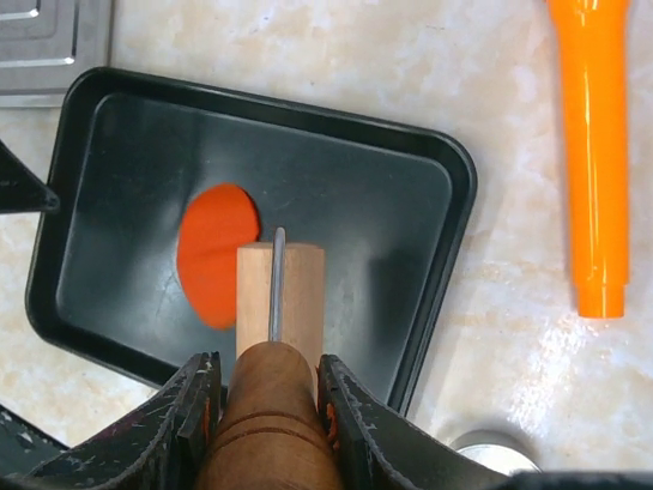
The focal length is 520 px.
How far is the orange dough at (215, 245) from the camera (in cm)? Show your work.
Physical size: about 10.9 cm
Edges: (197, 314), (231, 185)
Size in pixels = sqrt((231 - 197)^2 + (314 - 185)^2) = 133 px
Depth = focal length * physical size / size in pixels = 520 * 10.9 / 133 = 42.6 cm
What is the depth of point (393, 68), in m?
0.372
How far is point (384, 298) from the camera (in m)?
0.380
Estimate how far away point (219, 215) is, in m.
0.418
